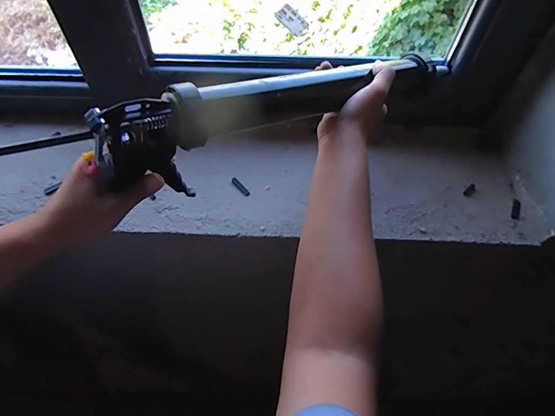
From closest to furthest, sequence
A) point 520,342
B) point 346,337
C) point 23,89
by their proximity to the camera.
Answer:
1. point 346,337
2. point 23,89
3. point 520,342

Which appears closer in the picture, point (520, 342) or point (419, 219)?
point (419, 219)

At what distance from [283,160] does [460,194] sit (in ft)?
0.97

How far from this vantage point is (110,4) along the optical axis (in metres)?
0.49

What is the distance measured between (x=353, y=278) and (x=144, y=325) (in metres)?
0.90

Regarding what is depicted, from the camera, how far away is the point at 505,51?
560mm

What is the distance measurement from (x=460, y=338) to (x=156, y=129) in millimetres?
2249

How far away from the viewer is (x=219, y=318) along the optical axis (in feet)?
3.73

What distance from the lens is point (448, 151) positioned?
2.156 feet

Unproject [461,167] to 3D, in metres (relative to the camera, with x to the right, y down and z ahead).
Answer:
(0.318, -0.070, 0.637)

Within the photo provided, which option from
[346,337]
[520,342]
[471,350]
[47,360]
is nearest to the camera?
[346,337]

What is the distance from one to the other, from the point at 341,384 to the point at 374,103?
310mm

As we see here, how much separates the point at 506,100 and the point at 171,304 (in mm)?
963

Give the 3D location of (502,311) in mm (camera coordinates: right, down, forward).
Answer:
(1109, 508, 1835)

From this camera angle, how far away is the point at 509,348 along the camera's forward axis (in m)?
1.89

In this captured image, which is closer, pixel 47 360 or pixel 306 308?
pixel 306 308

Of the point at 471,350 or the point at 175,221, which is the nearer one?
the point at 175,221

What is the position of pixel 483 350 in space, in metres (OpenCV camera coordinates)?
(1.130, 0.784, 2.047)

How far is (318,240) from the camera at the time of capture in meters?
0.40

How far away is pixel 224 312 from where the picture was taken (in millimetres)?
1138

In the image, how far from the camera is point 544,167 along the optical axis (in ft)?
1.79

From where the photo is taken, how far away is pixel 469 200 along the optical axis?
59.9 centimetres

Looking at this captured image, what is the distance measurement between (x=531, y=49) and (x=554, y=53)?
36 millimetres
